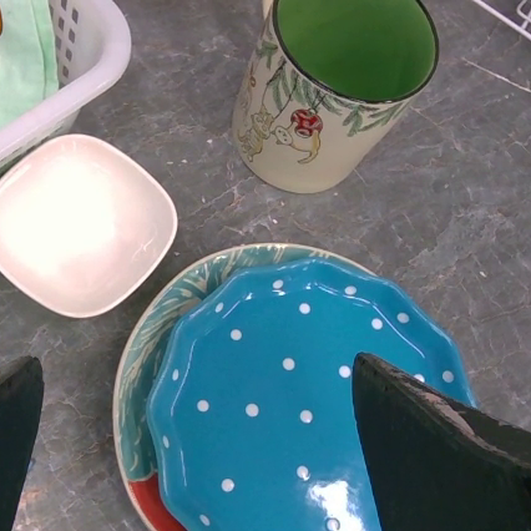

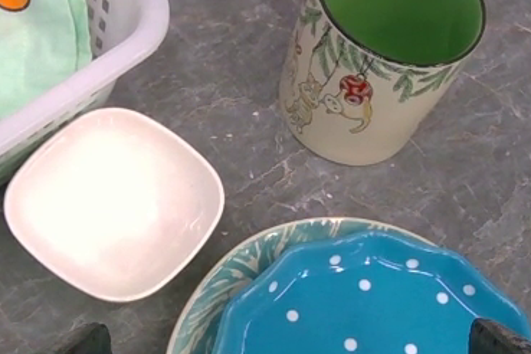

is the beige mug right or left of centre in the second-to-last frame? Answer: right
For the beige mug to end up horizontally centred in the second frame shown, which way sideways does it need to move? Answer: left
